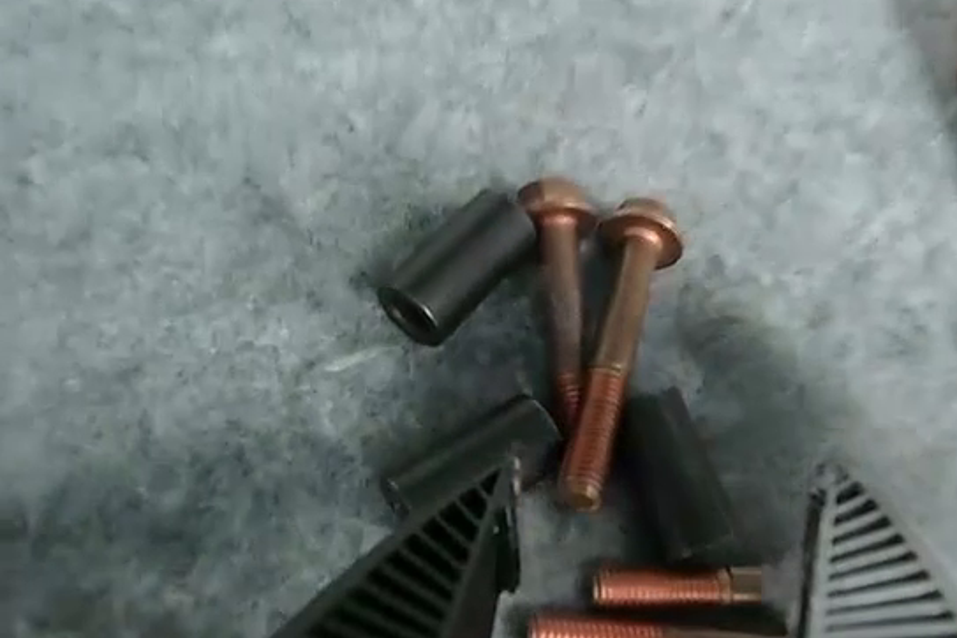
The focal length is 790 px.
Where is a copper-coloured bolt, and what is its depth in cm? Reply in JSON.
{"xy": [644, 229], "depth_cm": 17.8}
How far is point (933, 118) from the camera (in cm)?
23.7
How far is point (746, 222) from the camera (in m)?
0.204
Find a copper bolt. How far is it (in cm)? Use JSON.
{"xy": [617, 587], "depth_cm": 15.5}
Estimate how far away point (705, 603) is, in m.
0.160
